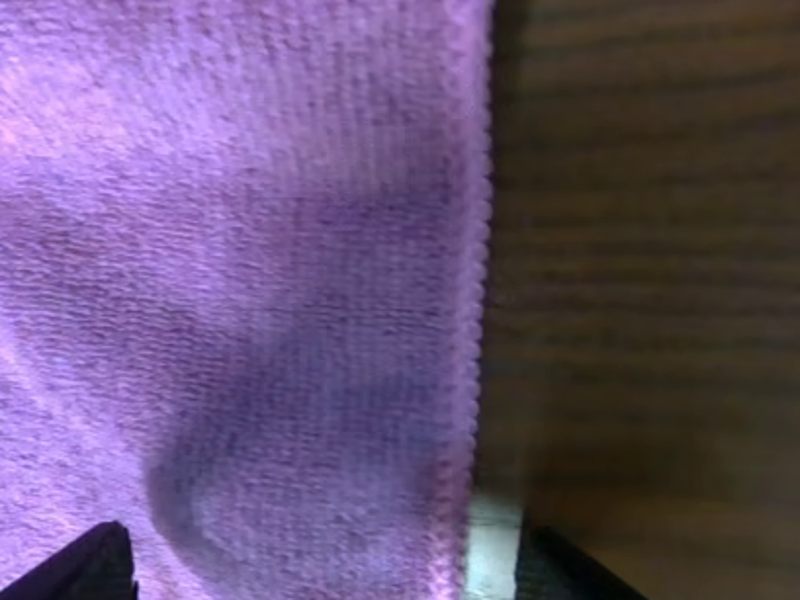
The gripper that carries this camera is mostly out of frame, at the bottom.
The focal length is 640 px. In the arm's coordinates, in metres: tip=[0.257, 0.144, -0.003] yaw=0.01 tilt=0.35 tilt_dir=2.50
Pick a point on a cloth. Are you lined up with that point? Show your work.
Cloth: at (94, 217)
Where the gripper would land: (337, 540)
Error right in the image ≈ -0.040 m
Error up in the image ≈ 0.052 m
Image right, in the arm's axes = (cos(yaw), sin(yaw)) = (cos(0.01), sin(0.01)) = (1.000, 0.010)
Image up, in the arm's axes = (-sin(yaw), cos(yaw)) = (-0.010, 1.000)
Move = error right · image right + error up · image up = -0.040 · (1.000, 0.010) + 0.052 · (-0.010, 1.000) = (-0.041, 0.052) m
Target = tip + move = (0.257, 0.144) + (-0.041, 0.052) = (0.216, 0.196) m
Length of the move = √((-0.041)² + 0.052²) = 0.066 m
Lined up (within 0.02 m)? 0.066 ≥ 0.02, so no
